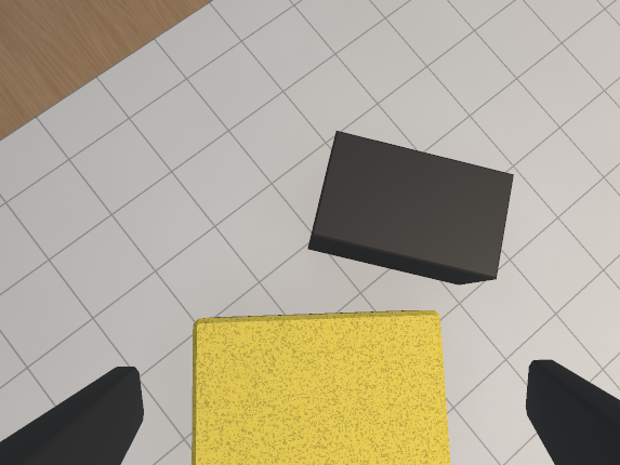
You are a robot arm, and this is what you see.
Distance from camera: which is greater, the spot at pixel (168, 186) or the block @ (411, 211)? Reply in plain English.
In this photo, of the spot at pixel (168, 186) and the block @ (411, 211), the more distant one is the spot at pixel (168, 186).
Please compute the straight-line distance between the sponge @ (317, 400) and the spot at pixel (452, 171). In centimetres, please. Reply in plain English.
Going straight from the sponge @ (317, 400) to the spot at pixel (452, 171) covers 11.0 cm.
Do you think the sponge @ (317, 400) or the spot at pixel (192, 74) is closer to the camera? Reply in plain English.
In this photo, of the sponge @ (317, 400) and the spot at pixel (192, 74), the one closer to the camera is the sponge @ (317, 400).
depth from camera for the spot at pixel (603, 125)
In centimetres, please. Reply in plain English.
Measured from the camera, the spot at pixel (603, 125) is 25.3 cm away.
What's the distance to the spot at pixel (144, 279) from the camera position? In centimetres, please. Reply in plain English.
The spot at pixel (144, 279) appears at a camera distance of 23.0 cm.
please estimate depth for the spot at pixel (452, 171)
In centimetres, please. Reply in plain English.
The camera is separated from the spot at pixel (452, 171) by 19.7 cm.
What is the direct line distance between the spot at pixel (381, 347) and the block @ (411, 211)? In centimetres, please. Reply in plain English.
In the real scene, the spot at pixel (381, 347) and the block @ (411, 211) are separated by 5.8 cm, point to point.
